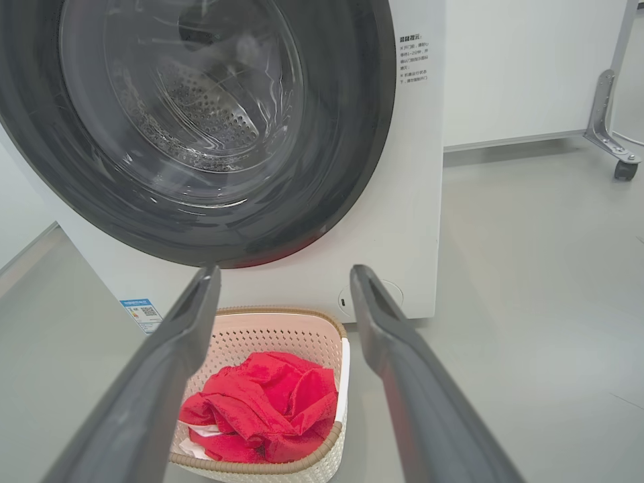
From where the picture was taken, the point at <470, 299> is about 26.8 in away.
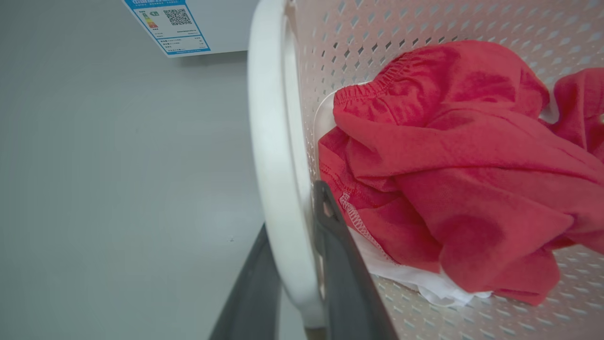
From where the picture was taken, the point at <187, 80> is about 15.2 in away.
